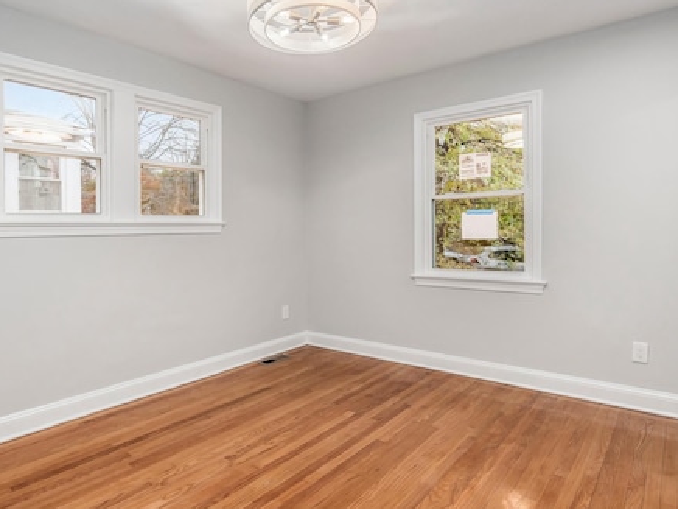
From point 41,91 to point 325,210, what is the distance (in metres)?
2.70

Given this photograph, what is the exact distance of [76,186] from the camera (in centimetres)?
293

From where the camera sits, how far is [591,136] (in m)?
3.32

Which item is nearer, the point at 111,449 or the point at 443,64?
the point at 111,449

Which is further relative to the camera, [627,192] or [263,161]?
[263,161]

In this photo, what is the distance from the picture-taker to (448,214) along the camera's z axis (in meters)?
4.01

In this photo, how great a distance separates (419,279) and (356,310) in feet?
2.45

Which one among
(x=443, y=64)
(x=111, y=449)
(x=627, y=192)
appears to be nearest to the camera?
(x=111, y=449)

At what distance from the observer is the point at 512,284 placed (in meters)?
3.65

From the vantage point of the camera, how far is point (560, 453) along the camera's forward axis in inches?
103

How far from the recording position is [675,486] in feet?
7.67

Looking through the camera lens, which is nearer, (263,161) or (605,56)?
(605,56)

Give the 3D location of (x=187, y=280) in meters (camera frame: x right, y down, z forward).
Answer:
(-1.26, 0.21, 3.60)

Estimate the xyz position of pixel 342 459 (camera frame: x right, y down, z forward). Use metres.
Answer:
(0.01, 1.09, 2.47)

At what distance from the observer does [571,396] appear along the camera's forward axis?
3.45 metres

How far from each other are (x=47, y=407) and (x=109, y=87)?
2.18 metres

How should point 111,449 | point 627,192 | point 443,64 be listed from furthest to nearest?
point 443,64 → point 627,192 → point 111,449

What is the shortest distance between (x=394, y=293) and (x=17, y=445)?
305cm

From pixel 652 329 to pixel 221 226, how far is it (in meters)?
3.22

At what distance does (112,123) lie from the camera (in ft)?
9.97

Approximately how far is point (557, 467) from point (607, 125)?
2242 millimetres

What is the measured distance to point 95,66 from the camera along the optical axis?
9.58ft

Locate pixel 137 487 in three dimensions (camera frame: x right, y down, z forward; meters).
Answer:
(-0.98, 1.12, 2.13)
